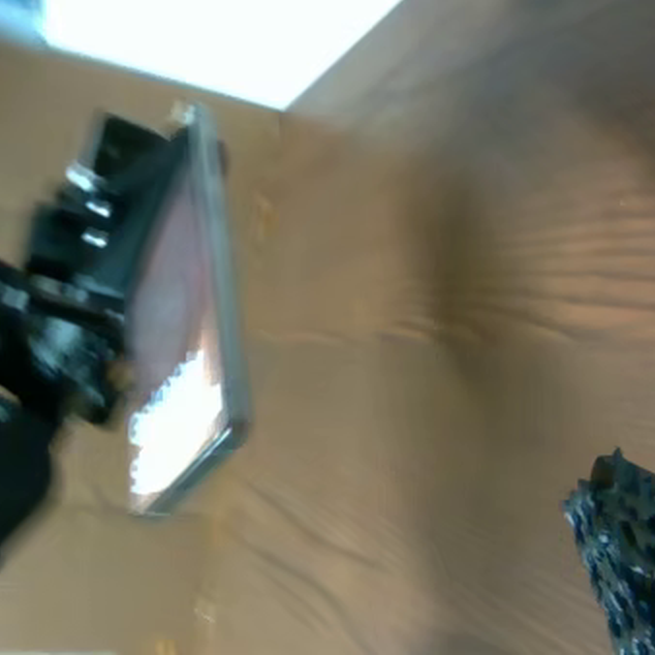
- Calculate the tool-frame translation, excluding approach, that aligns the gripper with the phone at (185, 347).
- left: 2.1 centimetres, down: 3.5 centimetres
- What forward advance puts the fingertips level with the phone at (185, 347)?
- 12.3 centimetres
